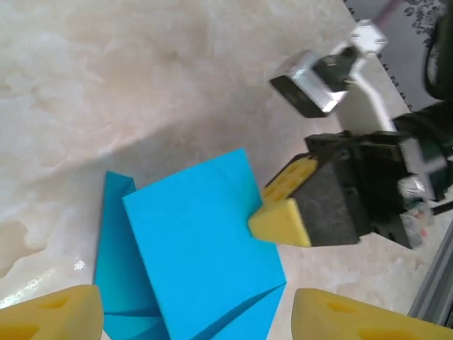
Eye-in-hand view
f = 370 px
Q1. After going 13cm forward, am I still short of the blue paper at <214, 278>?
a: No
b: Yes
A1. a

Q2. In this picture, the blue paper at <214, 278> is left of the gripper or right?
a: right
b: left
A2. a

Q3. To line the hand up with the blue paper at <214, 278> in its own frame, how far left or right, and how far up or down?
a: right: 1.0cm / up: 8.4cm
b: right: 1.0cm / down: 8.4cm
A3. b

